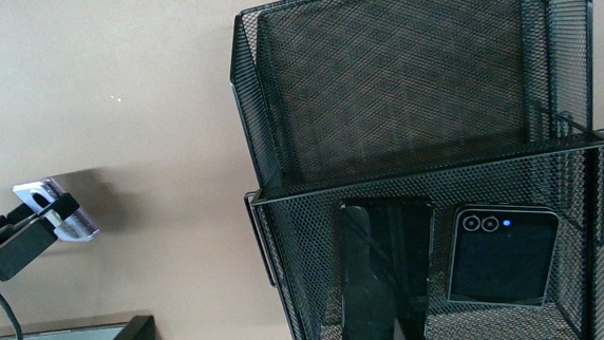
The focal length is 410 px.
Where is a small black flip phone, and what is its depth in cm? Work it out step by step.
Position in the image: (502, 255)
Edges: (452, 251), (552, 259)
Size in pixels = √((552 − 452)² + (259 − 251)²) = 100 px
Physical size ≈ 7.2 cm
Distance = focal length × physical size ÷ size in pixels = 410 × 7.2 ÷ 100 = 29.5 cm
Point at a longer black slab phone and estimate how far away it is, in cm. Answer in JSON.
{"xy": [381, 279], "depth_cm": 33.0}
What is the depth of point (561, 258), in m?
0.364
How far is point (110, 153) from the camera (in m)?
0.475
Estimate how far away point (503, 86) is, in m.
0.395
